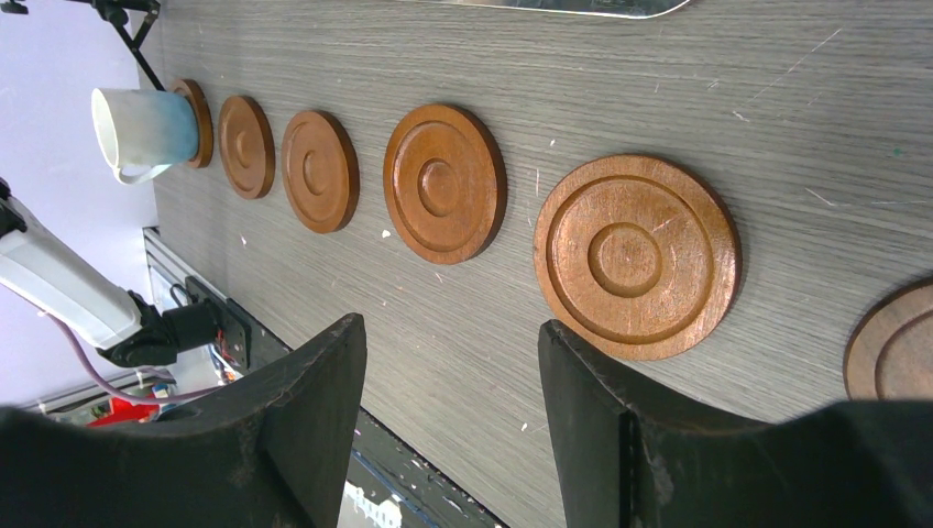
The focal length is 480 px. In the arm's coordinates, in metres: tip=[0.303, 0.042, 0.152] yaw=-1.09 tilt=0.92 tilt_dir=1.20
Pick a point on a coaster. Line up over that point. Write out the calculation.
Coaster: pixel (636, 239)
Going straight down, the gripper lands at: (626, 258)
Error right in the picture: about 0.005 m
Error up in the picture: about 0.011 m
Picture right, in the arm's axes = (cos(yaw), sin(yaw)) = (cos(-1.09), sin(-1.09)) = (0.462, -0.887)
Picture up, in the arm's axes = (-sin(yaw), cos(yaw)) = (0.887, 0.462)
Move = error right * picture right + error up * picture up = 0.005 * (0.462, -0.887) + 0.011 * (0.887, 0.462) = (0.012, 0.001) m
Target = tip + move = (0.303, 0.042) + (0.012, 0.001) = (0.315, 0.043) m
Distance to move = sqrt(0.012^2 + 0.001^2) = 0.012 m
Already lined up (within 0.02 m)? 0.012 < 0.02, so yes
